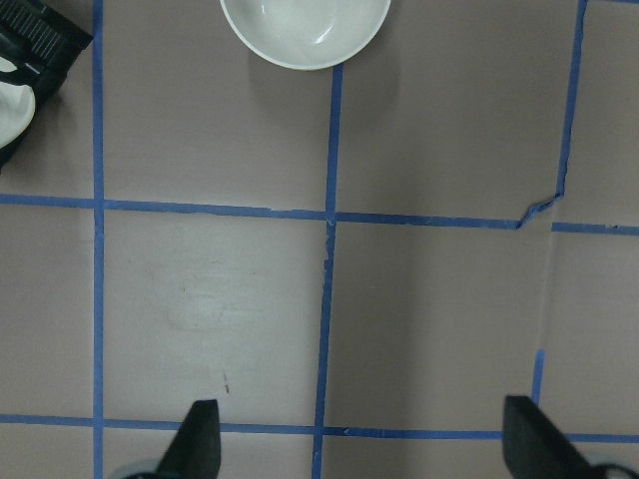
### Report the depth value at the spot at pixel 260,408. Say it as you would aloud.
Fifty-one centimetres

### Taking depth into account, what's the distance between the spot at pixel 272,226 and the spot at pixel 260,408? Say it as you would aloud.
Twenty centimetres

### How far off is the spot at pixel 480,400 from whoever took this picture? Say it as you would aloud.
Fifty-two centimetres

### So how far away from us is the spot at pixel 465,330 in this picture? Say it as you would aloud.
Fifty-one centimetres

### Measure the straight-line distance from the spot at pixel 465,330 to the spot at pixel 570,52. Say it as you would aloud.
Thirty-one centimetres

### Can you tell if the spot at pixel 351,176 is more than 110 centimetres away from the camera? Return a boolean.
False

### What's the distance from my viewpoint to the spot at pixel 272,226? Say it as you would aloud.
Forty-nine centimetres

